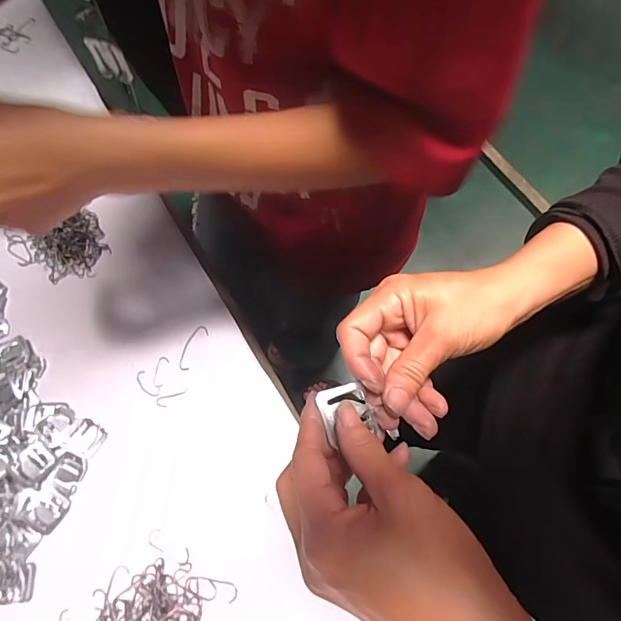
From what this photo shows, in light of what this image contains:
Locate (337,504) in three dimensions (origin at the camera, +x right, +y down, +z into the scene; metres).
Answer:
(0.012, 0.085, 0.183)

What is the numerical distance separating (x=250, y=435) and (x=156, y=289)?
19.0 cm

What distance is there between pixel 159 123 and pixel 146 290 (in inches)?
9.78

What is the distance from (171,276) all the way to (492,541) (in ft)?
1.402

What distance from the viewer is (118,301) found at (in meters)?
0.457

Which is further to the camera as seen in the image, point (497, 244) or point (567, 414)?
point (497, 244)

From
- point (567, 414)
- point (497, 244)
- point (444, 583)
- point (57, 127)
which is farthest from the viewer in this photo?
point (497, 244)

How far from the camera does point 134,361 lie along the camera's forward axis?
0.433 meters

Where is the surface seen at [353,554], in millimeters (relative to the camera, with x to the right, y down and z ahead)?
(17, 98, 168)

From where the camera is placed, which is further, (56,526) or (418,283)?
(56,526)

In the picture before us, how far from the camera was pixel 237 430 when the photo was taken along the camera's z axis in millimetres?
411

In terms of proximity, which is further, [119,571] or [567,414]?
[119,571]

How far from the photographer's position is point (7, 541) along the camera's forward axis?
375mm

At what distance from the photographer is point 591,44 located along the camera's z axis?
5.145 feet

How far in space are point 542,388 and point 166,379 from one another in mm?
346

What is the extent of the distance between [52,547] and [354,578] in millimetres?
346

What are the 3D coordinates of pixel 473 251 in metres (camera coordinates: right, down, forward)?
(0.473, -0.170, 1.213)

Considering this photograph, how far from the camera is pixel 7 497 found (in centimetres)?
38.6

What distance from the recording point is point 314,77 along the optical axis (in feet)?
0.925

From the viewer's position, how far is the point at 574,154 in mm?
1347

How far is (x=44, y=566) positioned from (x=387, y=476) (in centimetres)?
36.1

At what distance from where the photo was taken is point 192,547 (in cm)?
37.3

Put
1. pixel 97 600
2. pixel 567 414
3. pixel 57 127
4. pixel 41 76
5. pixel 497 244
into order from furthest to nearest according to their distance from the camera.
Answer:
1. pixel 497 244
2. pixel 41 76
3. pixel 97 600
4. pixel 567 414
5. pixel 57 127
